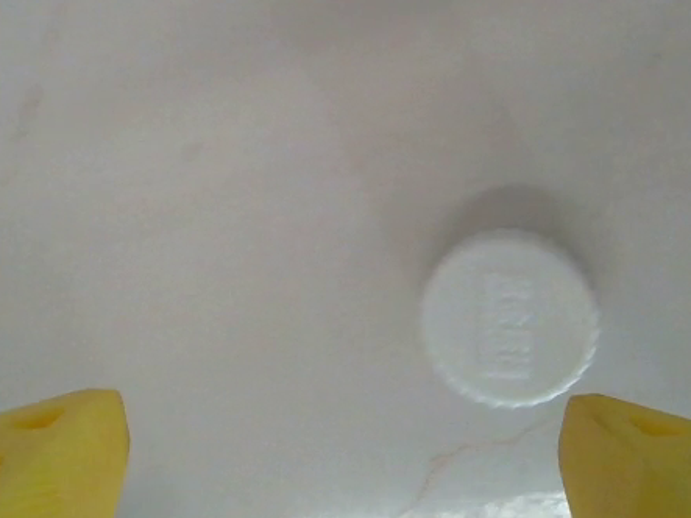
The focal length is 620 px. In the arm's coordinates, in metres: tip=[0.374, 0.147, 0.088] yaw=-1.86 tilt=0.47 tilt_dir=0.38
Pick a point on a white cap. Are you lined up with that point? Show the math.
White cap: at (510, 312)
Spot straight below the gripper: (417, 316)
Offset right in the image ≈ 0.021 m
Offset up in the image ≈ 0.002 m
Image right, in the arm's axes = (cos(yaw), sin(yaw)) = (cos(-1.86), sin(-1.86)) = (-0.285, -0.958)
Image up, in the arm's axes = (-sin(yaw), cos(yaw)) = (0.958, -0.285)
Move = offset right × image right + offset up × image up = 0.021 × (-0.285, -0.958) + 0.002 × (0.958, -0.285) = (-0.004, -0.021) m
New position = tip + move = (0.374, 0.147) + (-0.004, -0.021) = (0.370, 0.126) m
Distance to move = √((-0.004)² + (-0.021)²) = 0.021 m
Lined up (within 0.02 m)? 0.021 ≥ 0.02, so no
